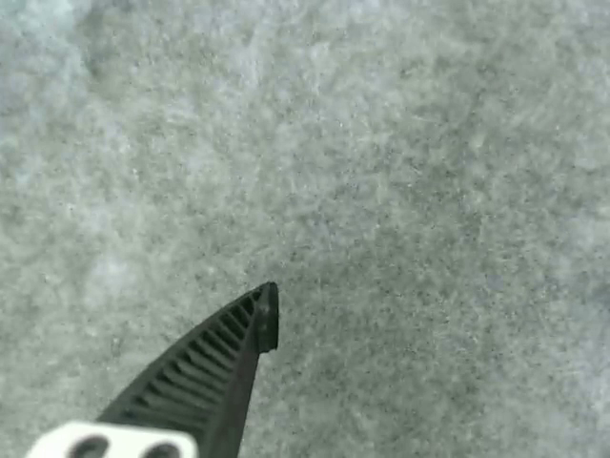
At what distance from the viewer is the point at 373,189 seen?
136 millimetres

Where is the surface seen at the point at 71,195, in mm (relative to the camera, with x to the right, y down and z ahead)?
(-73, -10, 129)

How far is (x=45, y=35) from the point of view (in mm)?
134

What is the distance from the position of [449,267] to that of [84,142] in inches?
4.67

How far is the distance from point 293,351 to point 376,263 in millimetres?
37

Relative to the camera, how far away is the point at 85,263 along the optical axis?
0.127 meters

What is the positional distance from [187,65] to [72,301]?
0.080 m

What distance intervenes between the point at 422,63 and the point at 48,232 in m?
0.128

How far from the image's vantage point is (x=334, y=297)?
0.429ft

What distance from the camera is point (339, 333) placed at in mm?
130

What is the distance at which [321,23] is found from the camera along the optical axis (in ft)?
0.462

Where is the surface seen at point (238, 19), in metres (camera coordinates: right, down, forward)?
(-0.025, -0.068, 0.139)

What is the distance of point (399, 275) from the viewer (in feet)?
0.437

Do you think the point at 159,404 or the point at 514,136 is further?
the point at 514,136

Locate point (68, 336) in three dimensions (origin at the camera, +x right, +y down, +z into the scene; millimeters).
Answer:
(-71, 31, 125)

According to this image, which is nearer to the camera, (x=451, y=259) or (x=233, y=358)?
(x=233, y=358)

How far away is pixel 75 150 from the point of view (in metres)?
0.131

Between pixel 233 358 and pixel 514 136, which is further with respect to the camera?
pixel 514 136

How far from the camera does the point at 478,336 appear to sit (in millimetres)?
132

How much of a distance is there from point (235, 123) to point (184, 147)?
1.8cm

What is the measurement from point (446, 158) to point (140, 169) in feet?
0.314
